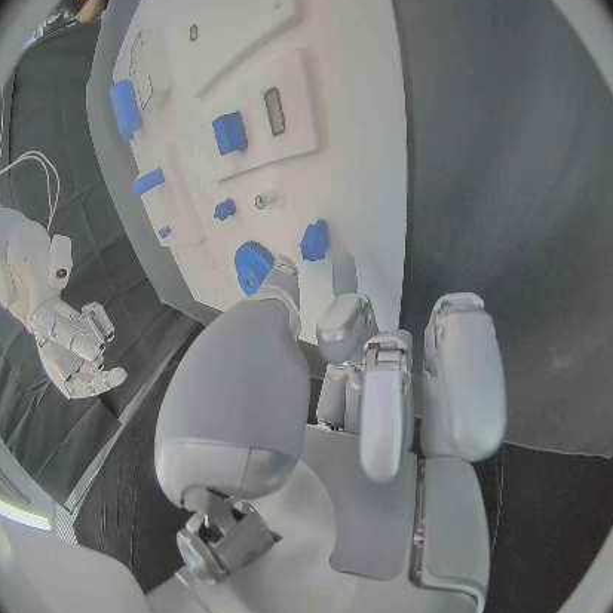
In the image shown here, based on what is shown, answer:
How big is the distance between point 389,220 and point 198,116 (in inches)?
6.96

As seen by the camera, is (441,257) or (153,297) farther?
(153,297)

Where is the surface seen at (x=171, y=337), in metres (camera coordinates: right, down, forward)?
(-0.934, 0.166, 1.216)

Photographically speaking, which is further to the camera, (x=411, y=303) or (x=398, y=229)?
(x=411, y=303)

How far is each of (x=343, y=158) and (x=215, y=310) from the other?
0.33 metres

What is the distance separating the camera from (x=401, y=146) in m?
0.09

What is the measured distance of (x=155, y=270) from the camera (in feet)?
1.60

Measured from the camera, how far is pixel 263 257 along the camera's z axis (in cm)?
18.6

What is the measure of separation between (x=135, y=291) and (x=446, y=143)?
1.35 m

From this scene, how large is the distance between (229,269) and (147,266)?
0.48 metres

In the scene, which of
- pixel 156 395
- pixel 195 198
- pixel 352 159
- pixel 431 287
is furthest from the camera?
pixel 156 395

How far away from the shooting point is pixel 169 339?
1.21 metres

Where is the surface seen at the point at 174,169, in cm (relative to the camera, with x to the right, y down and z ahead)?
(-15.0, -12.5, 18.4)

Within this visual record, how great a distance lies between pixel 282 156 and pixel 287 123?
0.060 ft

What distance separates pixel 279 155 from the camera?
121mm

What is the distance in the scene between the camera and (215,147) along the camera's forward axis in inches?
5.68

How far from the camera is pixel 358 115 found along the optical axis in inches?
3.58

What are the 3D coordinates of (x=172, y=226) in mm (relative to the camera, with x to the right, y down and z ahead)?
(-189, -92, 244)

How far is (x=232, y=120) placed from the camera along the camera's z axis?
11.2cm

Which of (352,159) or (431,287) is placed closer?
(352,159)

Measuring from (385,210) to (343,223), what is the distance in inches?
1.23

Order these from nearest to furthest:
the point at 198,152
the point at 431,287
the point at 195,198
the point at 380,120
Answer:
the point at 380,120
the point at 431,287
the point at 198,152
the point at 195,198

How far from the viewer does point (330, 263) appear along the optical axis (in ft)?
0.53
